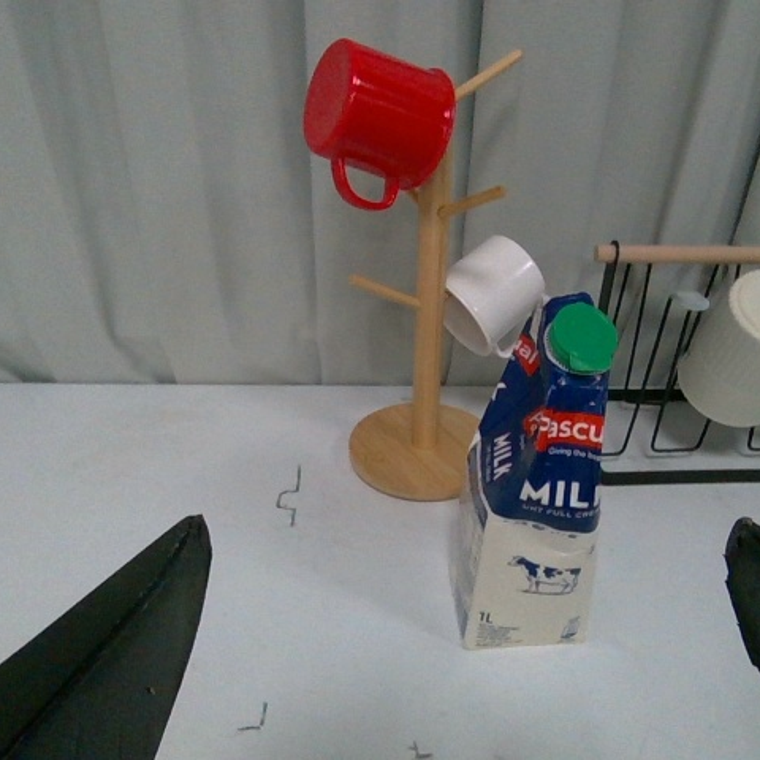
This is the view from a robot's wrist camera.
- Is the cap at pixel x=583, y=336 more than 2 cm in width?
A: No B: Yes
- B
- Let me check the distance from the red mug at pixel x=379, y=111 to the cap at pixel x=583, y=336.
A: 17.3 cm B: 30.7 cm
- A
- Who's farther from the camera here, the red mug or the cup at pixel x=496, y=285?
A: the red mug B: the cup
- B
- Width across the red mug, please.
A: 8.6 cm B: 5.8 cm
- A
